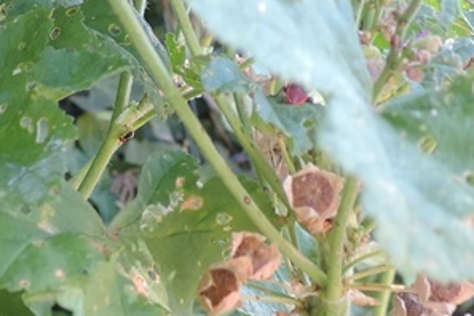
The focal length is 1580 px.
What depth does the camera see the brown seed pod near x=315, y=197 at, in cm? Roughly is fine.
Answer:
29 cm, roughly.
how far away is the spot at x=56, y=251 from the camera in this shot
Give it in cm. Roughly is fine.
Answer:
Approximately 28 cm.
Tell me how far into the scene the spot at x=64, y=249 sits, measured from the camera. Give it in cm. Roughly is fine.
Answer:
Around 29 cm.
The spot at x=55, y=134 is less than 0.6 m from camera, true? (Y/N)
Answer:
Y.
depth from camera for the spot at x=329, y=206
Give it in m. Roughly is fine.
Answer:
The depth is 0.29 m.
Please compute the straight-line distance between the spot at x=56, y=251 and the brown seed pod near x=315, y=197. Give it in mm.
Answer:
I get 48 mm.
